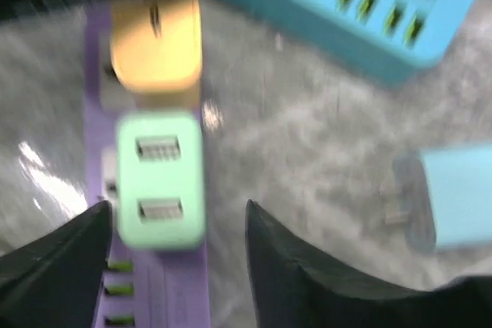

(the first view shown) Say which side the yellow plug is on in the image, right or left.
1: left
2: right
1
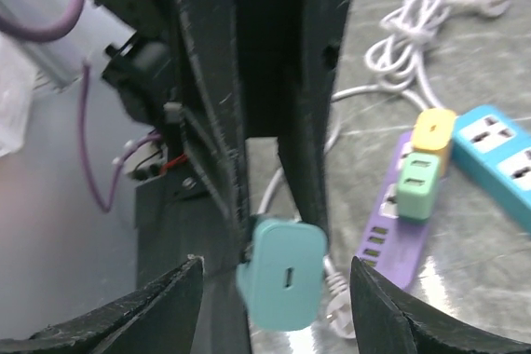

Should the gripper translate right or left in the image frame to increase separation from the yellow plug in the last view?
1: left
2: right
1
